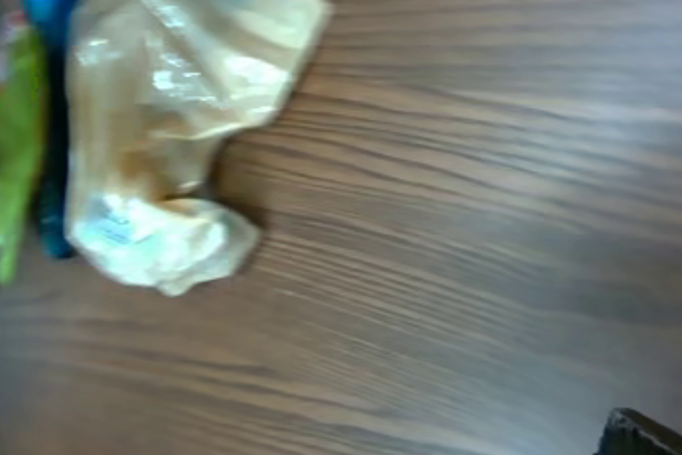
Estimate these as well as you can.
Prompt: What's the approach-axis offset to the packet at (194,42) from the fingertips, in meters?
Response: about 0.259 m

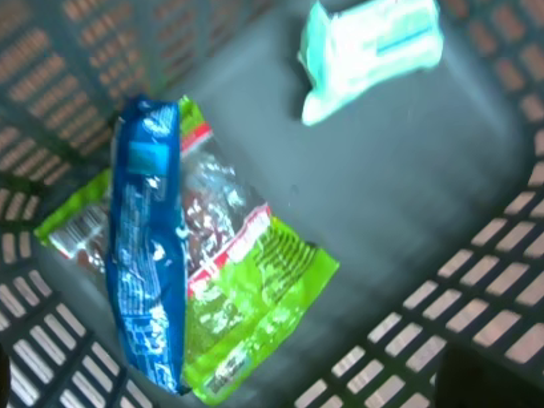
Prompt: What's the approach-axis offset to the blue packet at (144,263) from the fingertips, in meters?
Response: about 0.147 m

